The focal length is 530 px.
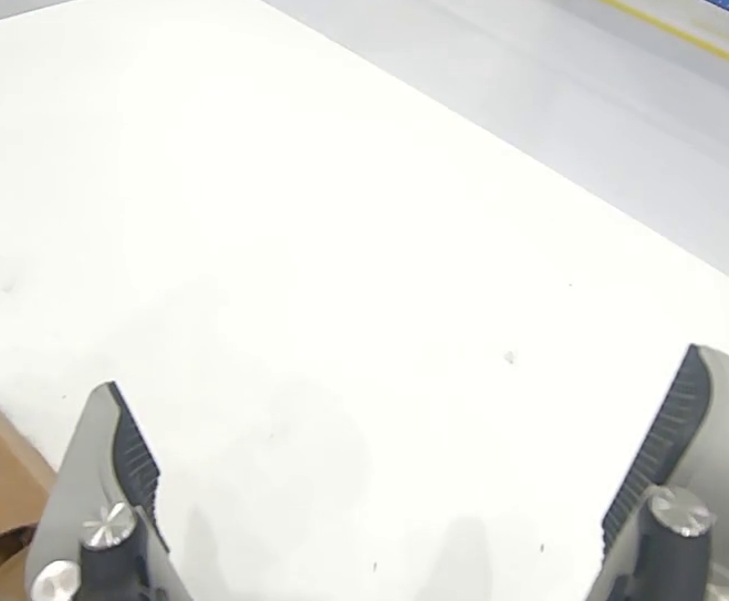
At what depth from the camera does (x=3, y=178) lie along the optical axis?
13.68 inches

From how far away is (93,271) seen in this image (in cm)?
30.5

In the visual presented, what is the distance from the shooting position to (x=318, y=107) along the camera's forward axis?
447mm

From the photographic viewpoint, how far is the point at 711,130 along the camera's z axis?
193.9cm

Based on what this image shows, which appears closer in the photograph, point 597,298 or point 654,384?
point 654,384

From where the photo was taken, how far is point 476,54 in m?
2.108

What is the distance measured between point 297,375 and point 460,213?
17.9 cm

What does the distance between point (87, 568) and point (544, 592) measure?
0.680 ft

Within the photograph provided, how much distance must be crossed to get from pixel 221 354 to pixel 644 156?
1.880 metres

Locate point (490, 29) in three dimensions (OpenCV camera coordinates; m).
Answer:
(0.544, -1.119, 2.269)

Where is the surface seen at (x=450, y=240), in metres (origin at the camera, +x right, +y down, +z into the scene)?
(0.063, -0.040, 0.362)

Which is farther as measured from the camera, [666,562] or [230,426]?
[230,426]

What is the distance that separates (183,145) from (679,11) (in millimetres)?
2961

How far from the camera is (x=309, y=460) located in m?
0.246

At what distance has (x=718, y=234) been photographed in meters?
1.548

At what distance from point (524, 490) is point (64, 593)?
22.1 centimetres

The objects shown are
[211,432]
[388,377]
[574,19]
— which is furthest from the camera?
[574,19]

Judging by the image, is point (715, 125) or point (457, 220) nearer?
point (457, 220)

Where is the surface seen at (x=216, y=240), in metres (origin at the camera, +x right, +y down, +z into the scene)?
(-0.088, -0.037, 0.335)

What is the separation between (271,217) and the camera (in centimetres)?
35.5

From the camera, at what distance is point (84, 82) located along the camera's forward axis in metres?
0.432

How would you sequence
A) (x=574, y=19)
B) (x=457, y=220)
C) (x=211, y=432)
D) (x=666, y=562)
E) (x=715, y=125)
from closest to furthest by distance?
1. (x=666, y=562)
2. (x=211, y=432)
3. (x=457, y=220)
4. (x=715, y=125)
5. (x=574, y=19)

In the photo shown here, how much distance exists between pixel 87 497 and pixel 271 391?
0.598ft
